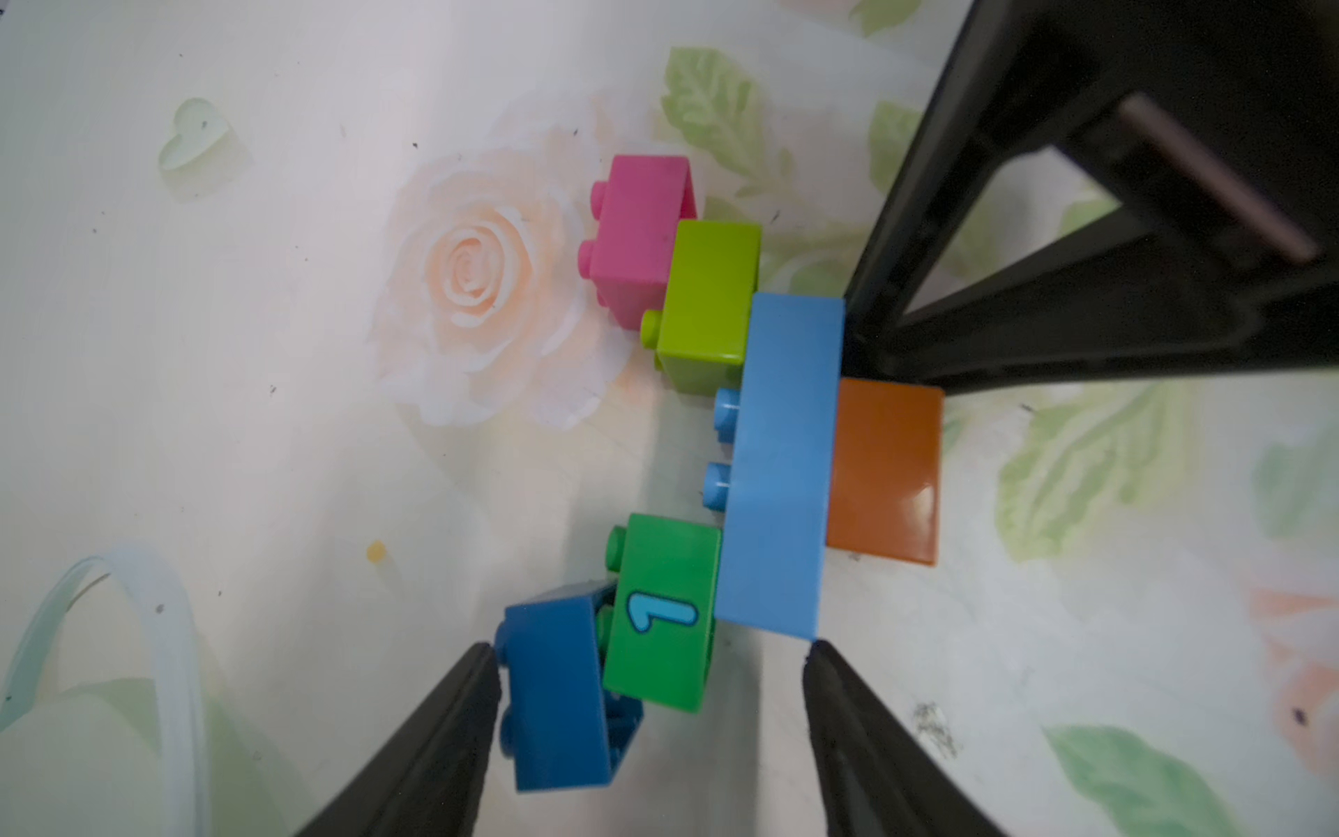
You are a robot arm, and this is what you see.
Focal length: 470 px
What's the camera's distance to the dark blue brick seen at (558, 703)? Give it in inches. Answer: Roughly 3.7in.
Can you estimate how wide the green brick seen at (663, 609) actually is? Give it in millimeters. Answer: It's about 20mm across.
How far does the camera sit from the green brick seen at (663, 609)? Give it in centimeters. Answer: Around 9.3cm.
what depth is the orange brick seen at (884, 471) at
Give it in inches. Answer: 3.6in.
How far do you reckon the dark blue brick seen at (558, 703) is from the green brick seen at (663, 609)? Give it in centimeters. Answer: Estimated: 2.8cm.
